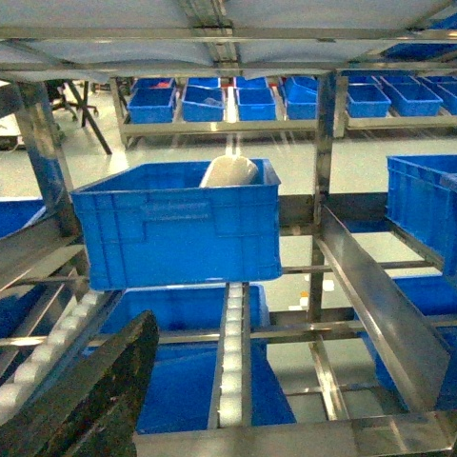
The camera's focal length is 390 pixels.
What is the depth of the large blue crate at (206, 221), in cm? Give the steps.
Physical size ≈ 29.5 cm
Opposite edges: (83, 229), (277, 217)
Size in the image = sqrt((277 - 83)^2 + (229 - 217)^2) = 194 px
Depth = focal length * physical size / size in the image = 390 * 29.5 / 194 = 59.3 cm
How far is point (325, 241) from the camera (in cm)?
93.5
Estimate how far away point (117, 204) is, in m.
0.570
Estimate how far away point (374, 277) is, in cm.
58.0
